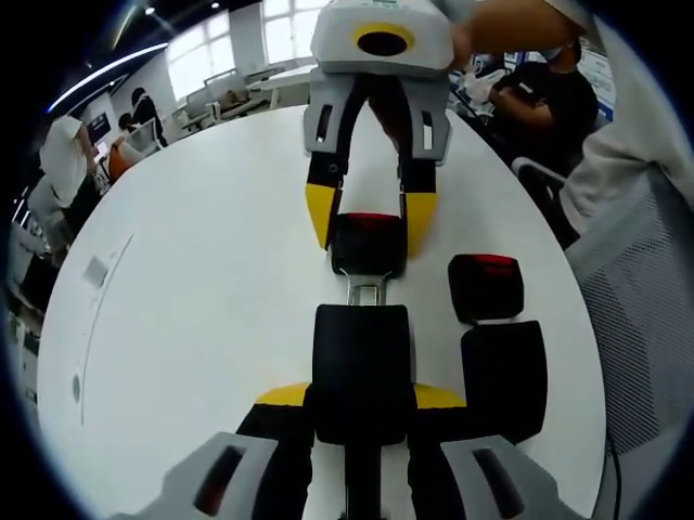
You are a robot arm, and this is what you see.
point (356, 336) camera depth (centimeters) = 10.7
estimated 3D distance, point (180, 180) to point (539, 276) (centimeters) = 51.2
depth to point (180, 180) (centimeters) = 28.0
